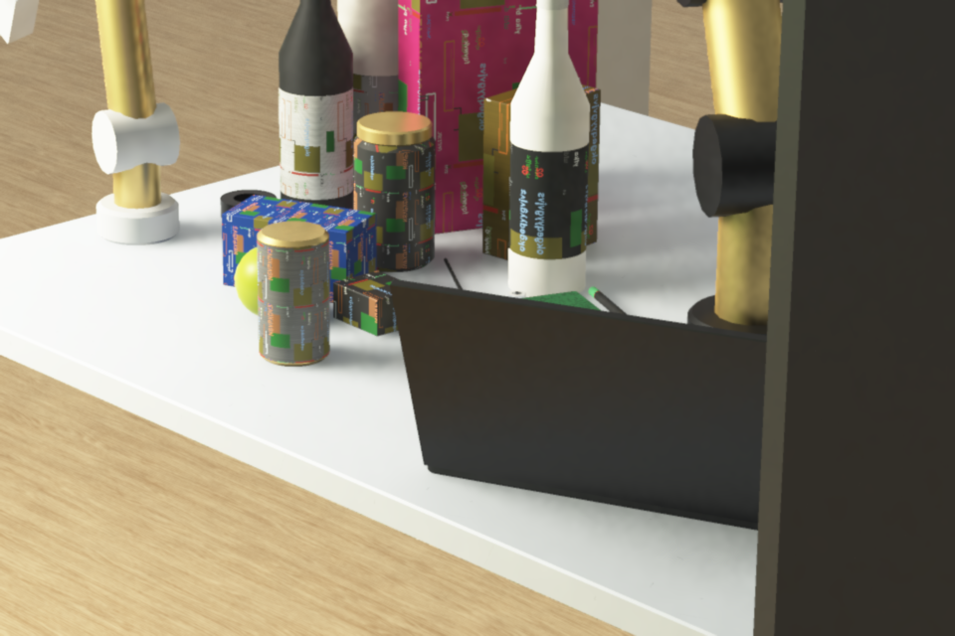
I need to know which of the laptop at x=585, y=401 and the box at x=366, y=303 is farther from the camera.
box
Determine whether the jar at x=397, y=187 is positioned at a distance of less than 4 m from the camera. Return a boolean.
True
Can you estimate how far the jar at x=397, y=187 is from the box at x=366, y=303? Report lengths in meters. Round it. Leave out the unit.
0.2
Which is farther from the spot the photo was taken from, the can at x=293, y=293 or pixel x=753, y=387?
can at x=293, y=293
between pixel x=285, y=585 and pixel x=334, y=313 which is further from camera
pixel x=285, y=585
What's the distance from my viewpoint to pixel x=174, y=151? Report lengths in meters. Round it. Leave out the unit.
3.1
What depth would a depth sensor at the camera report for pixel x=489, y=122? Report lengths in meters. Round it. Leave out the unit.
3.1
